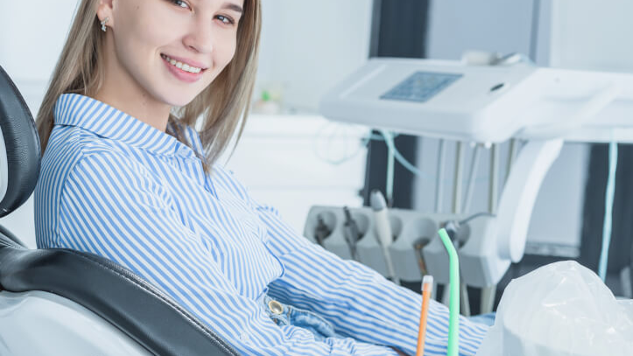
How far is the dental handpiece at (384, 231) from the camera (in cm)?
174.1
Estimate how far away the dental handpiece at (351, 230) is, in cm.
180.6
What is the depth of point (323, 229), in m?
1.844
